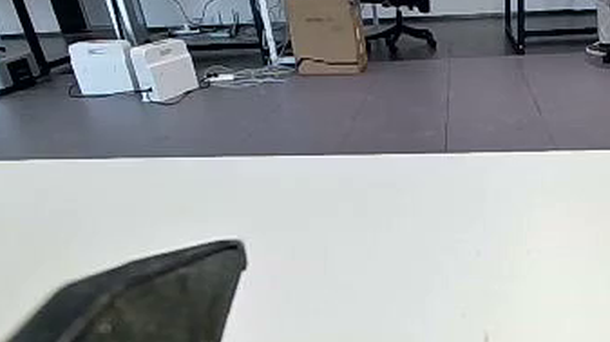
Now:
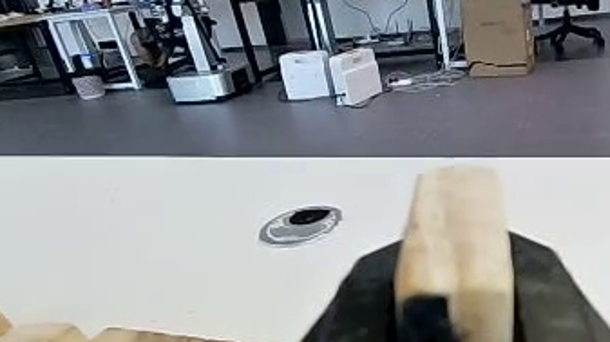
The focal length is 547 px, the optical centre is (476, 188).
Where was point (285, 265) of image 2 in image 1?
out of view
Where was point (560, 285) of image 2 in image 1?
on the gripper
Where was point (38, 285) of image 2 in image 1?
out of view
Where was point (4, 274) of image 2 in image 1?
out of view
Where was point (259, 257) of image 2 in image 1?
out of view
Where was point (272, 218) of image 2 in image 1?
out of view
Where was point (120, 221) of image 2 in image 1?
out of view
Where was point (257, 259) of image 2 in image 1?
out of view
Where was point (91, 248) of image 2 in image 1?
out of view
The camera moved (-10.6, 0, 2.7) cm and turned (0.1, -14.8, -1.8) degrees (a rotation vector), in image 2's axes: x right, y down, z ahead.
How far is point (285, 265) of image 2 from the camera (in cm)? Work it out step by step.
In image 1: out of view, so can't triangulate
Depth ≈ 29.5 cm
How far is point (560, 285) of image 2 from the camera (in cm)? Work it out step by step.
In image 1: it moves with the camera, so can't triangulate
Depth ≈ 7.1 cm
